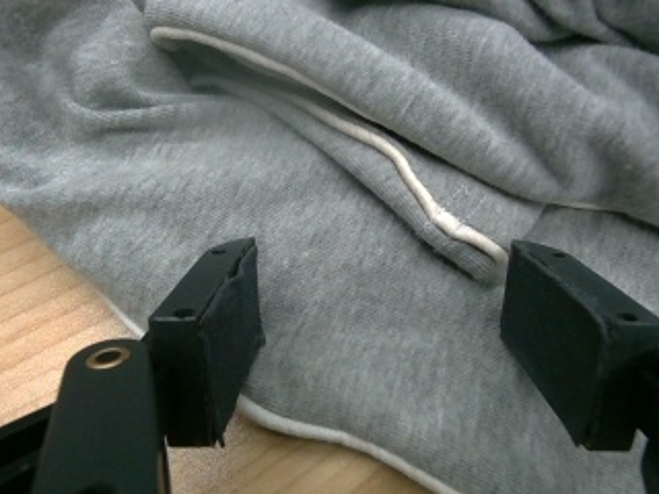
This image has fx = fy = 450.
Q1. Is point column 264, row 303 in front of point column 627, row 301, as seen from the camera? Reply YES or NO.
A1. NO

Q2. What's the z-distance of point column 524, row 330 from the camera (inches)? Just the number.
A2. 3.3

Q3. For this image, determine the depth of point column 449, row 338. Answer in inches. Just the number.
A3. 3.6

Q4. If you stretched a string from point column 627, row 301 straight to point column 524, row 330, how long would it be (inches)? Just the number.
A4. 0.8

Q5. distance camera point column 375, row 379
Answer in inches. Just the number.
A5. 3.4

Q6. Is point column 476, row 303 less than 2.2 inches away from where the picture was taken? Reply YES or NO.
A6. NO

